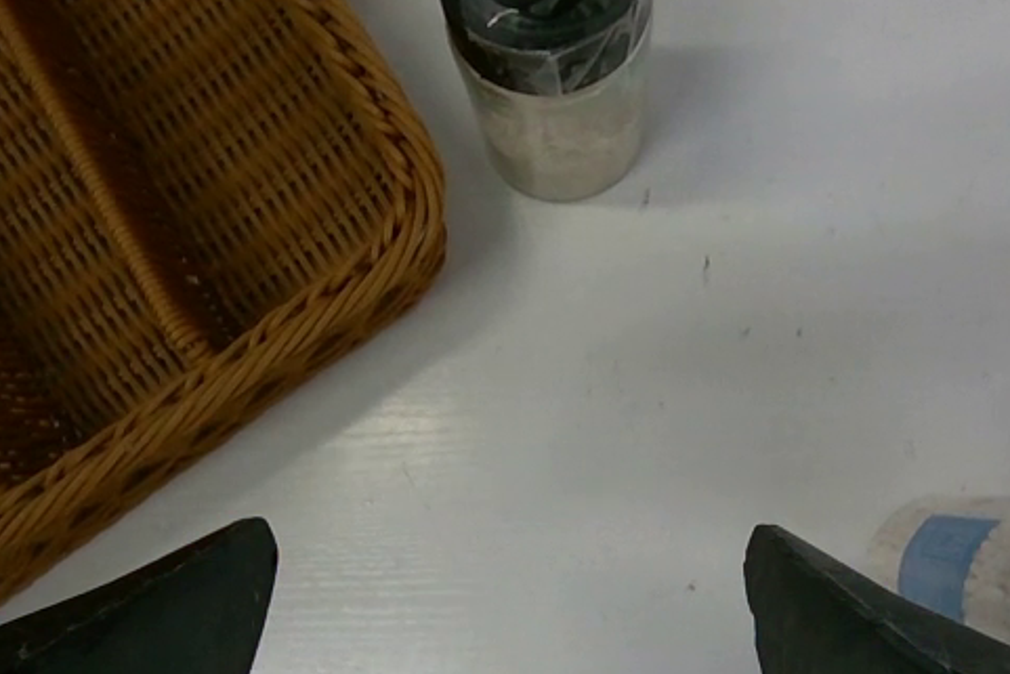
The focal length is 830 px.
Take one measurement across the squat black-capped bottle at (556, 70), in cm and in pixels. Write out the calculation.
Actual size ≈ 5.7 cm
Opposite edges: (458, 70), (643, 70)
Apparent size = 643 - 458 = 185 px
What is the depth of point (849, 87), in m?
0.32
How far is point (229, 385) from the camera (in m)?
0.27
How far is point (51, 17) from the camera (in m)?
0.33
